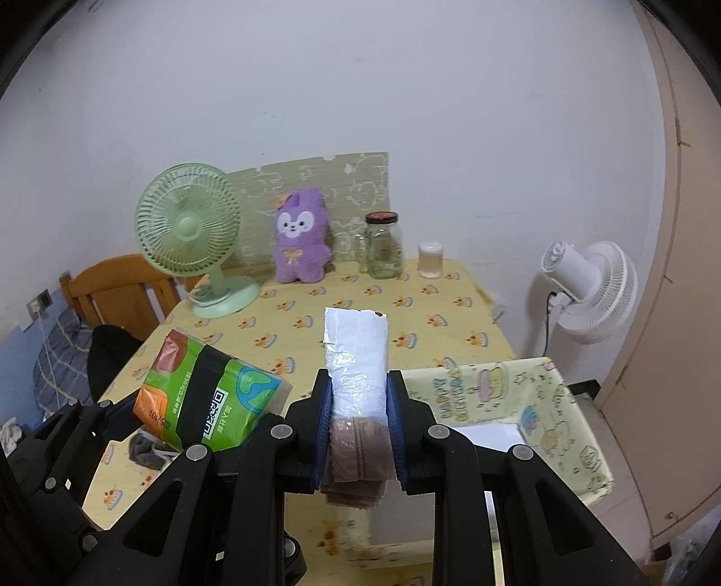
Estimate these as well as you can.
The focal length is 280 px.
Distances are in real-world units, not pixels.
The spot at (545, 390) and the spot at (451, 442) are 0.21 m apart.
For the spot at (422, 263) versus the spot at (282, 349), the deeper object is the spot at (422, 263).
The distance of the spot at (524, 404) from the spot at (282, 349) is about 0.36 m.
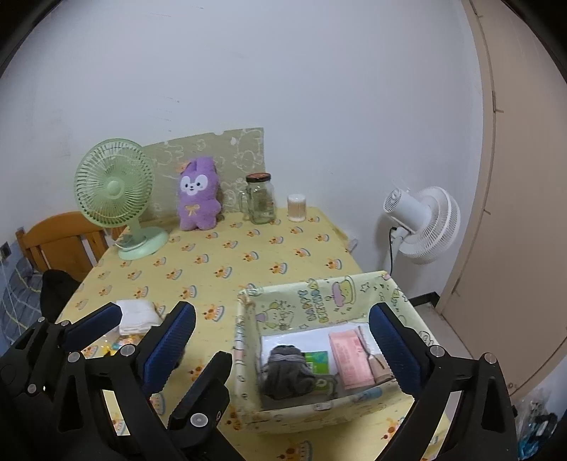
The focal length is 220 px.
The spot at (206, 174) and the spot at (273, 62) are 0.42 m apart.
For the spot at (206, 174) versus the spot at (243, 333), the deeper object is the spot at (206, 174).
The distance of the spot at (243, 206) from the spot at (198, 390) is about 0.69 m.
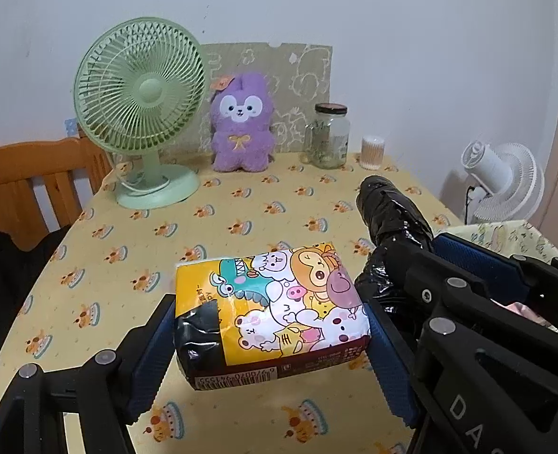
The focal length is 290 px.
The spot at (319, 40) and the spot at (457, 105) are 0.47 m apart.
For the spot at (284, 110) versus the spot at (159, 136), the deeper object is the spot at (284, 110).
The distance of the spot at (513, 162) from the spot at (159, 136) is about 0.91 m.
